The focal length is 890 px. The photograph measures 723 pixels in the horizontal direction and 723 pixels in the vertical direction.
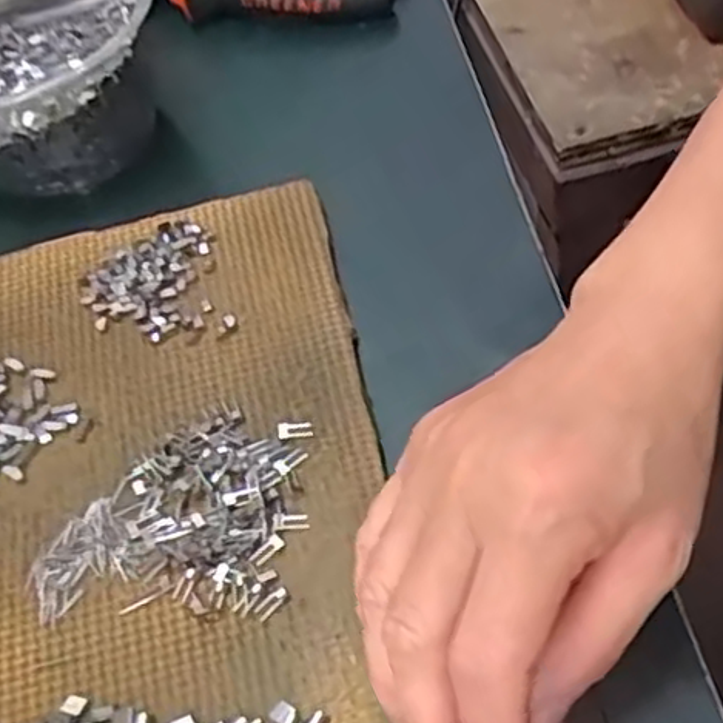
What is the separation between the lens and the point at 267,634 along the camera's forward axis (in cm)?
28.5

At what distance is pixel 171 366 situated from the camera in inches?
14.48

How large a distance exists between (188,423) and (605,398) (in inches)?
6.97

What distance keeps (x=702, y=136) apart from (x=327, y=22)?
0.838 feet

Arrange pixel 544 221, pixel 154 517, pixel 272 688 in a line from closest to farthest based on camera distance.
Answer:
pixel 272 688
pixel 154 517
pixel 544 221

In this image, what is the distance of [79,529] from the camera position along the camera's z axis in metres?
0.325

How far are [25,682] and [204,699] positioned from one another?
0.195ft

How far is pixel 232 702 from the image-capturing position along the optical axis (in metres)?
0.273

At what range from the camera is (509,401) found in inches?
9.13

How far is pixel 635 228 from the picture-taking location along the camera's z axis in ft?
0.952

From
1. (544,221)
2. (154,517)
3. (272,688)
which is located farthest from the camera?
(544,221)

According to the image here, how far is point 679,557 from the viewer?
0.220 m

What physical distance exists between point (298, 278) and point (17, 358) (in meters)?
0.114

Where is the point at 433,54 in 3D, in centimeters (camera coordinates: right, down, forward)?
(4.5, -16.9, 52.9)

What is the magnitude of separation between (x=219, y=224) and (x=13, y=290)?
0.090 metres

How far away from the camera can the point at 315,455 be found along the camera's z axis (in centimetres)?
32.5

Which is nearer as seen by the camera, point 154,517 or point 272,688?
point 272,688

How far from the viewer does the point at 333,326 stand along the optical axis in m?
0.364

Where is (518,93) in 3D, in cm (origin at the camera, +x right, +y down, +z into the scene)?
(8.7, -14.1, 49.3)

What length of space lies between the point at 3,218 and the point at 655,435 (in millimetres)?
359

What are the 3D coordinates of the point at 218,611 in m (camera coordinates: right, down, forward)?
(-0.045, 0.082, 0.293)
